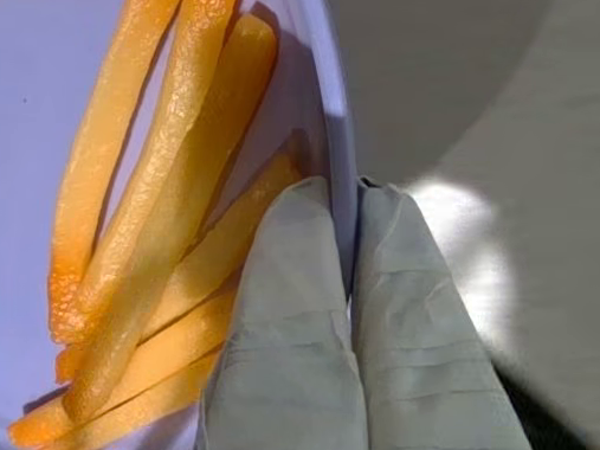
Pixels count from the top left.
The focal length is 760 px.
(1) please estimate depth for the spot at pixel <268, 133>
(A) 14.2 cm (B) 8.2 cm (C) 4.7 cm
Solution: A
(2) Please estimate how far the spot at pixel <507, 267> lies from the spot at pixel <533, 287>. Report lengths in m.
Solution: 0.008 m
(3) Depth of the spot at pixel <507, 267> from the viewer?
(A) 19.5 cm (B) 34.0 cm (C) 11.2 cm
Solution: A
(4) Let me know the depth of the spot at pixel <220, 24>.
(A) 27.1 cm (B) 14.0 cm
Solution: B
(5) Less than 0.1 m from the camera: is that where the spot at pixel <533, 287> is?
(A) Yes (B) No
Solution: B
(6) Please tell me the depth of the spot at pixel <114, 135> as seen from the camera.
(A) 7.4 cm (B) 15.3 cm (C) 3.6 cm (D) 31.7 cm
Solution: B
